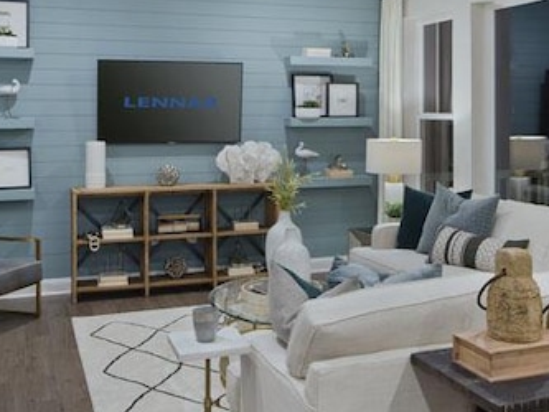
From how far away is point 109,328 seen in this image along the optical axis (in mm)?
5366

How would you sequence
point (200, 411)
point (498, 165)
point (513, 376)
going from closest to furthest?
point (513, 376)
point (200, 411)
point (498, 165)

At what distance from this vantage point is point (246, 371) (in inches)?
105

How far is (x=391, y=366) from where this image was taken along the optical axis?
7.11 feet

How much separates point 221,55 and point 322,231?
1.75m

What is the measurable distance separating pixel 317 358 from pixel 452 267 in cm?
283

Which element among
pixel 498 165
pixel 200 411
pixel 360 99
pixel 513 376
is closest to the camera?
pixel 513 376

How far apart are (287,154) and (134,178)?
4.34 ft

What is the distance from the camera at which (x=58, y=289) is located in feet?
21.5

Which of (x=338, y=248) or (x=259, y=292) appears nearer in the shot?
(x=259, y=292)

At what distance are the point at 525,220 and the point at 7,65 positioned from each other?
3953 mm

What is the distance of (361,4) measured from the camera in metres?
7.20

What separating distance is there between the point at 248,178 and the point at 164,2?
1.55m

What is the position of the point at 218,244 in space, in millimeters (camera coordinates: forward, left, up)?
(6873, 465, -325)

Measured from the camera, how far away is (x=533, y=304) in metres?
2.03

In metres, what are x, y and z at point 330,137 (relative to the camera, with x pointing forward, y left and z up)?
(7.21, -0.49, 0.60)

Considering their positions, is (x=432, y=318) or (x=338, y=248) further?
(x=338, y=248)

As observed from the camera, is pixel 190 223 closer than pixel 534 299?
No

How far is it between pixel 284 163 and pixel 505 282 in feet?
15.9

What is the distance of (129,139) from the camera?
6.60 m

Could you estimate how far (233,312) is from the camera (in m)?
3.63

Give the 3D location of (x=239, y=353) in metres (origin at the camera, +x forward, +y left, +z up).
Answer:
(2.57, 0.11, -0.46)

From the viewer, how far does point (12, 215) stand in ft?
21.1
